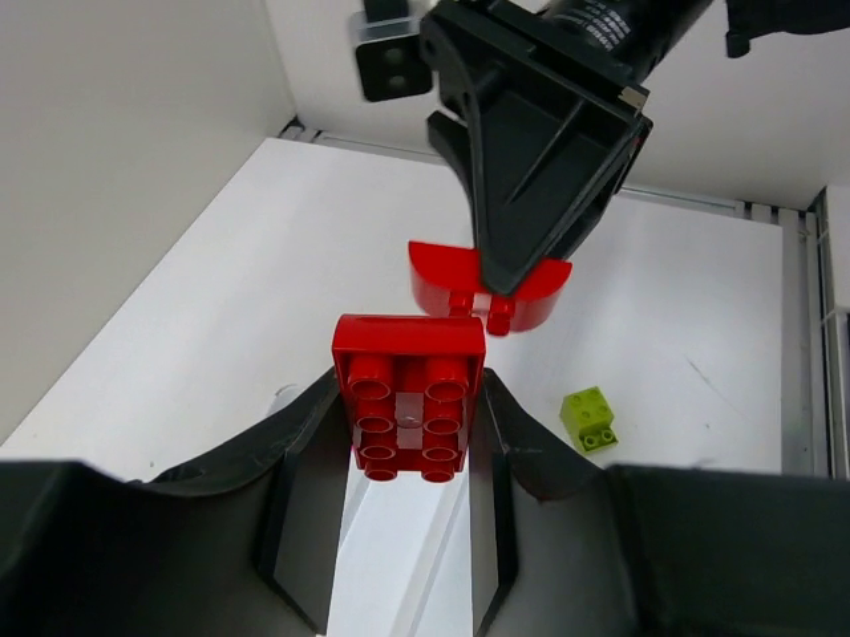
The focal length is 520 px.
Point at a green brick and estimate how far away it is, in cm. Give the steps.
Location: (586, 412)
Edge pixels: (575, 393), (602, 447)
Apparent size = sqrt((602 - 575)**2 + (447 - 393)**2) = 60 px
Physical size ~ 5.2 cm
Distance from the camera = focal length * physical size / apparent size = 520 * 5.2 / 60 = 45.1 cm
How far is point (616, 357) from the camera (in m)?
0.510
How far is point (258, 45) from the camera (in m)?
0.703
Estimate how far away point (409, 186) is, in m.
0.683
